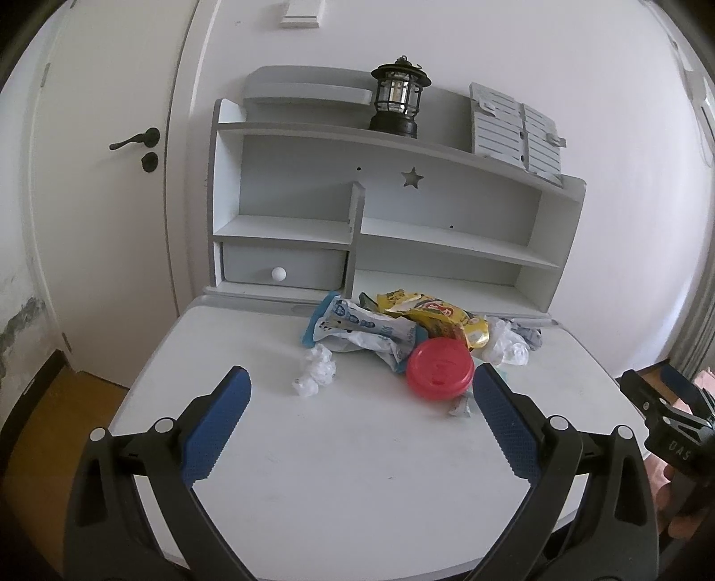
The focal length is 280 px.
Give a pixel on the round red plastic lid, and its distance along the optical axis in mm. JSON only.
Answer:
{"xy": [440, 368], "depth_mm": 303}

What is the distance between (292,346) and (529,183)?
626 mm

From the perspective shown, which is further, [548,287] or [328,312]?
[548,287]

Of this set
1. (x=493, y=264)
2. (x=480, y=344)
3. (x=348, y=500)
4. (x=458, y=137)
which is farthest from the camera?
(x=493, y=264)

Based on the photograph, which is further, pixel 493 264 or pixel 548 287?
pixel 493 264

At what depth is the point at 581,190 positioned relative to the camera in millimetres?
438

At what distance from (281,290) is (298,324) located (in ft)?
0.33

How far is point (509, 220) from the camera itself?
0.61 meters

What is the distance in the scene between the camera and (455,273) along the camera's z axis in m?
0.67

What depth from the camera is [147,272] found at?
61.4cm

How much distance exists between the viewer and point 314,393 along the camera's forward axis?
28.8cm

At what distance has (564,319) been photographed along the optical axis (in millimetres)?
830

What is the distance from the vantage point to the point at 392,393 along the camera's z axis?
0.32m

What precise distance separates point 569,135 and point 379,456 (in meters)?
0.90

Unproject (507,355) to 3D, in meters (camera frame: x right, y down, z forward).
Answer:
(0.236, 0.099, 0.382)

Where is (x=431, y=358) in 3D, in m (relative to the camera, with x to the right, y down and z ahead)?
(0.088, 0.079, 0.315)

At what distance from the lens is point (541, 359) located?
405mm

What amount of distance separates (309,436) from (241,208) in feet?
1.62
